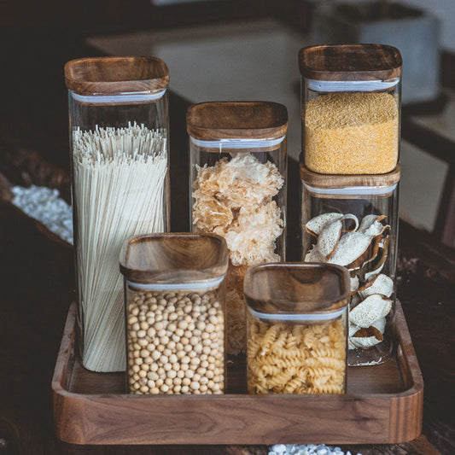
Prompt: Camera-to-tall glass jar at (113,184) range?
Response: 109.8 cm

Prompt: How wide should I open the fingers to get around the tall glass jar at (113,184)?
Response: 9.5 cm

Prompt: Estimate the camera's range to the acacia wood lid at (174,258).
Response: 106.5 cm

